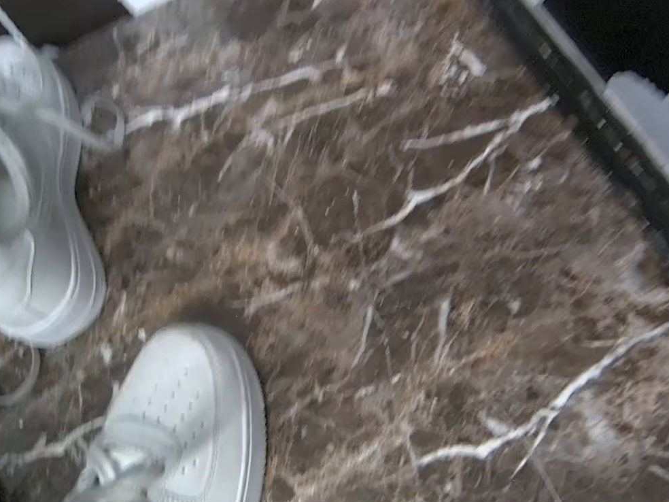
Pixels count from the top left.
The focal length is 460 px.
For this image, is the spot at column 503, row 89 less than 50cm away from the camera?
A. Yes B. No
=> A
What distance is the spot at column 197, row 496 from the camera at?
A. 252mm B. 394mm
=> A
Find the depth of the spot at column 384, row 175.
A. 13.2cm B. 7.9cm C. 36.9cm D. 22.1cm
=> C
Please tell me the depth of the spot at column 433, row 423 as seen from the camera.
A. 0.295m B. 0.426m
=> A
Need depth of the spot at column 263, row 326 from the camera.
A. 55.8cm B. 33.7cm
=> B
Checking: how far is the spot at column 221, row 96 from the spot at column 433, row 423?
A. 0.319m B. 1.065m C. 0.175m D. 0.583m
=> A
